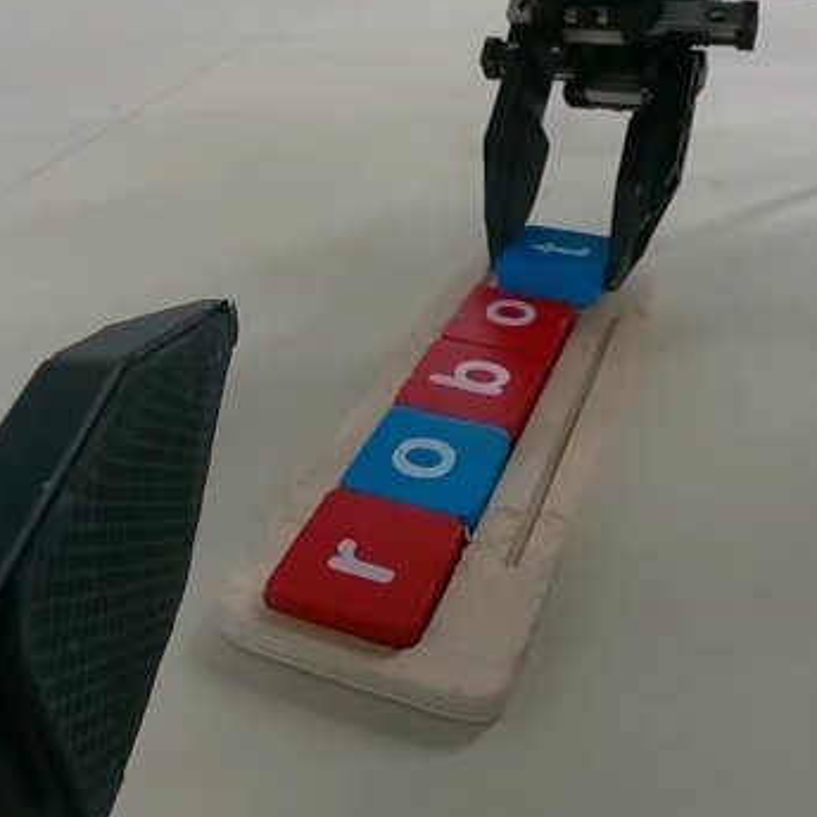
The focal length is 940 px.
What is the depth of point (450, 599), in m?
0.18
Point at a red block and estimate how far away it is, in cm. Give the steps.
Pixel: (369, 566)
Endpoints: (294, 543), (441, 588)
Span in pixels = sqrt((441 - 294)^2 + (588 - 543)^2) = 154 px
Actual span ≈ 3.2 cm
Depth = focal length * actual span / span in pixels = 940 * 3.2 / 154 = 19.5 cm
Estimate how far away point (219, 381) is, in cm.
9.9
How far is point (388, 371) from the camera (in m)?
0.26
